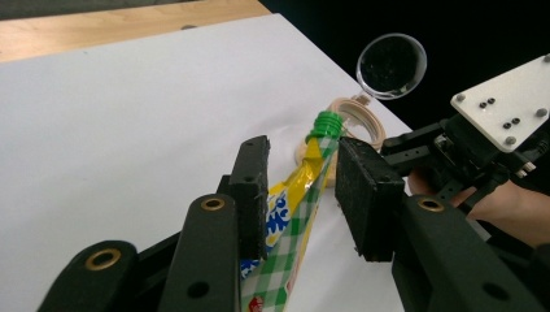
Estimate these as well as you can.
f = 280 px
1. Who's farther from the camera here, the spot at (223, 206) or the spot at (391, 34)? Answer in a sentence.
Of the two, the spot at (223, 206) and the spot at (391, 34), the farther is the spot at (391, 34).
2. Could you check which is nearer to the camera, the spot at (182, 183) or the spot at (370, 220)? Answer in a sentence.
In this photo, of the spot at (182, 183) and the spot at (370, 220), the one closer to the camera is the spot at (370, 220).
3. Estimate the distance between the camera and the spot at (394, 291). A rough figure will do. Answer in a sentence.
From where the picture was taken, the spot at (394, 291) is about 0.34m away.
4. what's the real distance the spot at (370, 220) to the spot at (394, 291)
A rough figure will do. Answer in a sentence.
Measured point to point, the spot at (370, 220) and the spot at (394, 291) are 0.32m apart.
